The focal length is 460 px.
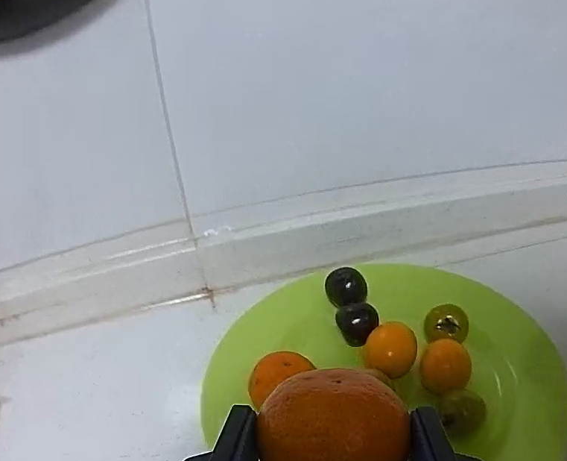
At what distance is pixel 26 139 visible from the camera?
0.286 meters

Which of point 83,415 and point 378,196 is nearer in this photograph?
point 83,415

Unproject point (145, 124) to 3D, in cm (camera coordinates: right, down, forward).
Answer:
(-9.6, -7.5, 30.3)

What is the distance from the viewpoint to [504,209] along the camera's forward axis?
1.255 feet

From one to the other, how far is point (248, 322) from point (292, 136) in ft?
0.449

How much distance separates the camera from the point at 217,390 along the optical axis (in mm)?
250

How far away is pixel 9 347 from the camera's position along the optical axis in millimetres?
335

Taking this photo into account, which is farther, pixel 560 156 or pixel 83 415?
pixel 560 156

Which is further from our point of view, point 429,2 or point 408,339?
point 429,2

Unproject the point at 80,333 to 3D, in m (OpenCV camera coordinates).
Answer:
(-0.168, 0.077, 0.341)

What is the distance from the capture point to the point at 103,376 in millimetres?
297

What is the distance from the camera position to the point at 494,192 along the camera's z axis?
0.375m

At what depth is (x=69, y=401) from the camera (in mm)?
278

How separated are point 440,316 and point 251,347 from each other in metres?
0.121

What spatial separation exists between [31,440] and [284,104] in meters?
0.289

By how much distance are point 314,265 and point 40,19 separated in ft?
0.909

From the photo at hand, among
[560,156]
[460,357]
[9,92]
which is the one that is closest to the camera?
[460,357]

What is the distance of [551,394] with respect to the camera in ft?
0.704

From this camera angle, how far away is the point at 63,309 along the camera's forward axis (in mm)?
341

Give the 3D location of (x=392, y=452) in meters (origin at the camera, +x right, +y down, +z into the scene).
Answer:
(0.024, 0.050, 0.093)

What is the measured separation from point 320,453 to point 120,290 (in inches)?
11.43

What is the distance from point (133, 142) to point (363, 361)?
213 millimetres

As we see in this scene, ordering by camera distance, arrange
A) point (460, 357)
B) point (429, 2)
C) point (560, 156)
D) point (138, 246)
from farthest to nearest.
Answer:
point (560, 156) → point (138, 246) → point (429, 2) → point (460, 357)
